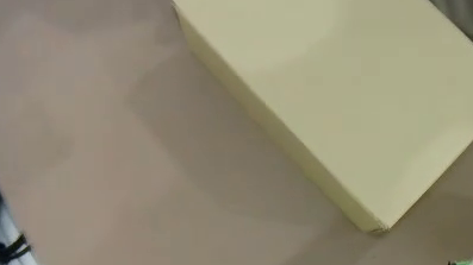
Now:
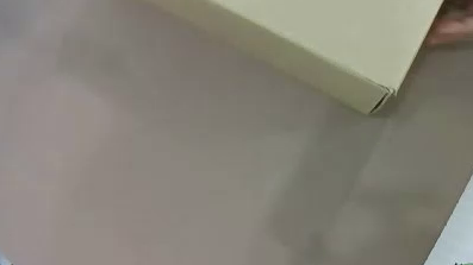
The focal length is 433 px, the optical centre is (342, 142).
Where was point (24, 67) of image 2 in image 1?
[96, 88]
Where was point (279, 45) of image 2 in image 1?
[314, 164]
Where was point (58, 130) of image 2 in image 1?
[111, 153]
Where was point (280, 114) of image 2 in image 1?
[295, 209]
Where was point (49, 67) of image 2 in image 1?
[119, 98]
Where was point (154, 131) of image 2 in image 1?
[191, 187]
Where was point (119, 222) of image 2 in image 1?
[137, 247]
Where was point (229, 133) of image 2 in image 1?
[250, 210]
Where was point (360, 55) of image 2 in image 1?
[372, 194]
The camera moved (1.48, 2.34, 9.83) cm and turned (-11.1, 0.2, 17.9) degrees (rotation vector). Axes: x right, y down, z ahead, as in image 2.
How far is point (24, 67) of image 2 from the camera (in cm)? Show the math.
Same point in image 1: (96, 88)
Lens distortion: too large to triangulate
Depth ≈ 39.7 cm
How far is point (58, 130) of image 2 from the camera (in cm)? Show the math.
Same point in image 1: (111, 153)
Lens distortion: too large to triangulate
Depth ≈ 39.6 cm
